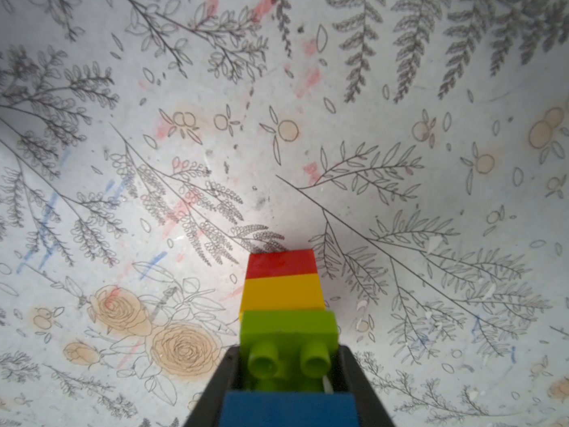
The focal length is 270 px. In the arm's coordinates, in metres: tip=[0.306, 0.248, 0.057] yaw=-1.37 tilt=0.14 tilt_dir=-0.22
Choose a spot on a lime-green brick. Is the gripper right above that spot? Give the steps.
Lime-green brick: pixel (288, 326)
Where the gripper would land: (289, 360)
Error right in the image: about -0.001 m
Error up in the image: about 0.015 m
Image right, in the arm's axes = (cos(yaw), sin(yaw)) = (cos(-1.37), sin(-1.37)) = (0.199, -0.980)
Image up, in the arm's axes = (-sin(yaw), cos(yaw)) = (0.980, 0.199)
Move = error right * image right + error up * image up = -0.001 * (0.199, -0.980) + 0.015 * (0.980, 0.199) = (0.015, 0.004) m
Goal = tip + move = (0.306, 0.248) + (0.015, 0.004) = (0.321, 0.252) m
Length of the move = sqrt(0.015^2 + 0.004^2) = 0.016 m
Lined up (within 0.02 m)? 0.016 < 0.02, so yes
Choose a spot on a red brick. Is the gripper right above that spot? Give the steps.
Red brick: pixel (280, 263)
Where the gripper would land: (289, 360)
Error right in the image: about -0.002 m
Error up in the image: about 0.015 m
Image right, in the arm's axes = (cos(yaw), sin(yaw)) = (cos(-1.37), sin(-1.37)) = (0.199, -0.980)
Image up, in the arm's axes = (-sin(yaw), cos(yaw)) = (0.980, 0.199)
Move = error right * image right + error up * image up = -0.002 * (0.199, -0.980) + 0.015 * (0.980, 0.199) = (0.014, 0.005) m
Goal = tip + move = (0.306, 0.248) + (0.014, 0.005) = (0.320, 0.253) m
Length of the move = sqrt(0.014^2 + 0.005^2) = 0.015 m
Lined up (within 0.02 m)? 0.015 < 0.02, so yes
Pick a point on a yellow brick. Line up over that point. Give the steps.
Yellow brick: pixel (282, 295)
Where the gripper would land: (289, 360)
Error right in the image: about -0.002 m
Error up in the image: about 0.014 m
Image right, in the arm's axes = (cos(yaw), sin(yaw)) = (cos(-1.37), sin(-1.37)) = (0.199, -0.980)
Image up, in the arm's axes = (-sin(yaw), cos(yaw)) = (0.980, 0.199)
Move = error right * image right + error up * image up = -0.002 * (0.199, -0.980) + 0.014 * (0.980, 0.199) = (0.013, 0.005) m
Goal = tip + move = (0.306, 0.248) + (0.013, 0.005) = (0.319, 0.253) m
Length of the move = sqrt(0.013^2 + 0.005^2) = 0.014 m
Lined up before moving (within 0.02 m)? 0.014 < 0.02, so yes
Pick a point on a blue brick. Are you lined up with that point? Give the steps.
Blue brick: pixel (288, 417)
Where the gripper would land: (289, 360)
Error right in the image: about -0.002 m
Error up in the image: about 0.014 m (measured parallel to the ground, though from here the point appears below the landing spot)
Image right, in the arm's axes = (cos(yaw), sin(yaw)) = (cos(-1.37), sin(-1.37)) = (0.199, -0.980)
Image up, in the arm's axes = (-sin(yaw), cos(yaw)) = (0.980, 0.199)
Move = error right * image right + error up * image up = -0.002 * (0.199, -0.980) + 0.014 * (0.980, 0.199) = (0.013, 0.005) m
Goal = tip + move = (0.306, 0.248) + (0.013, 0.005) = (0.319, 0.253) m
Length of the move = sqrt(0.013^2 + 0.005^2) = 0.014 m
Lined up (within 0.02 m)? 0.014 < 0.02, so yes
